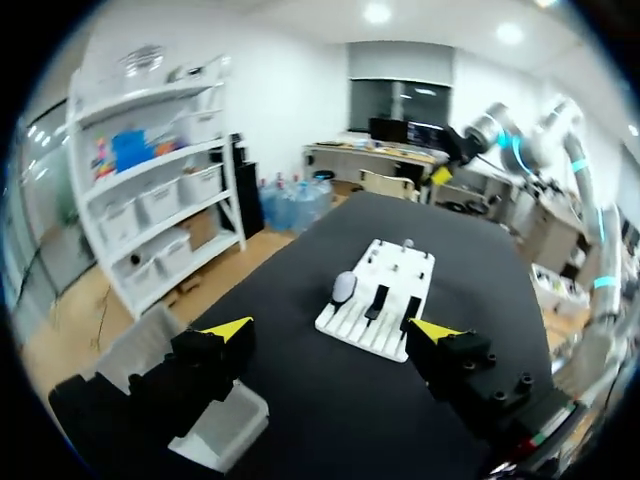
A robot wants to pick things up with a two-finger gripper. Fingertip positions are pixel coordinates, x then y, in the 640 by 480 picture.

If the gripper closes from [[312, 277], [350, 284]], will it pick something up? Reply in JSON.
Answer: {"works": false, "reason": "finger_hits_object"}

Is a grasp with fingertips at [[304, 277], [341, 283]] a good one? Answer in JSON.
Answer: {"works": false, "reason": "finger_hits_object"}

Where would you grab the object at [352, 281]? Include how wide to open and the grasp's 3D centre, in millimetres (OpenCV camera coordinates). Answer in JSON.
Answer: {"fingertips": [[331, 287], [355, 297]], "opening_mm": 46, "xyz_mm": [22, 81, 347]}

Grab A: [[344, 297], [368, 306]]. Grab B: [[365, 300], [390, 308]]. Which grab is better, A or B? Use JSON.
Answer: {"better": "B", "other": "misses"}

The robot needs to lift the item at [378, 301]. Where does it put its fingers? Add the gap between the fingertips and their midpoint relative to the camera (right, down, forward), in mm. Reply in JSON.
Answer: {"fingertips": [[363, 306], [386, 314]], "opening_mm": 42, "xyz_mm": [76, 110, 333]}

